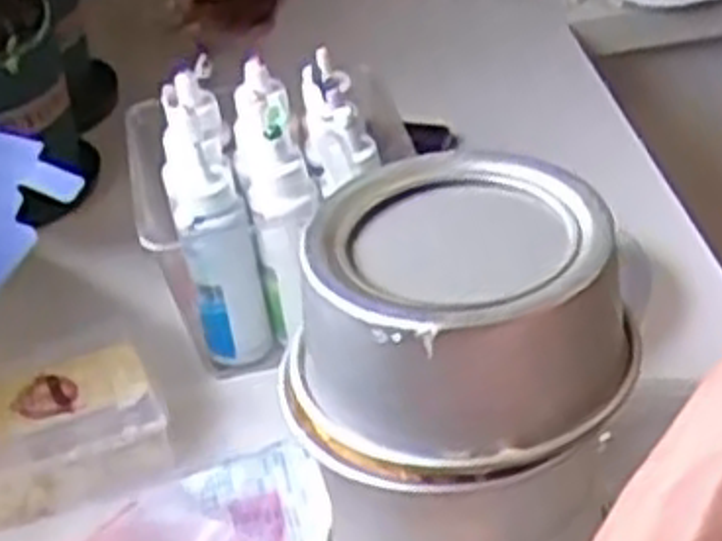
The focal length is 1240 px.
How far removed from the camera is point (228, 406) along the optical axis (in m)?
0.899

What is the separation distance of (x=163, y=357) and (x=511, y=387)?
42.7cm

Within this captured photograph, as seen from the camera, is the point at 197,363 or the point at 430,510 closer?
the point at 430,510

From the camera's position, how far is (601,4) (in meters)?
1.365

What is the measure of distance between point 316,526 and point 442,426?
0.257 m

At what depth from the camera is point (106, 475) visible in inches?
33.19

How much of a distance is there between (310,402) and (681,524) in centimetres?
20.8

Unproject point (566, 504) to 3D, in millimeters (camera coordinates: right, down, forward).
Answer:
(101, 115, 599)

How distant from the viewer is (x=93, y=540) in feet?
2.611

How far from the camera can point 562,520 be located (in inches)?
23.79

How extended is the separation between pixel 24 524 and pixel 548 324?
1.506 ft

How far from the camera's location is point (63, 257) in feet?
3.456

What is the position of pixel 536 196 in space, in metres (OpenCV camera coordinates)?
(0.083, -0.035, 0.581)

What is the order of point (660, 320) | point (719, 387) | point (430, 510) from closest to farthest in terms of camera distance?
point (719, 387) → point (430, 510) → point (660, 320)

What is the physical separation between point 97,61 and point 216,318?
470mm

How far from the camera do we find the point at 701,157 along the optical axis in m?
1.449

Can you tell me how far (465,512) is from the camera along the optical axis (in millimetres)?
568

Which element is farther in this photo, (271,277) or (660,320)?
(660,320)

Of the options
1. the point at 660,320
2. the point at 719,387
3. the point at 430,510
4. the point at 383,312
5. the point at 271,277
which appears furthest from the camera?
the point at 660,320

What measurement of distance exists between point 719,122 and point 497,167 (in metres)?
0.924

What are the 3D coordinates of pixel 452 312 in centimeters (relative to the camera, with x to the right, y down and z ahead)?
(3.8, 1.7, 51.0)

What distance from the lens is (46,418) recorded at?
842 millimetres

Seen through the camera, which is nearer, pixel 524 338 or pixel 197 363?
pixel 524 338
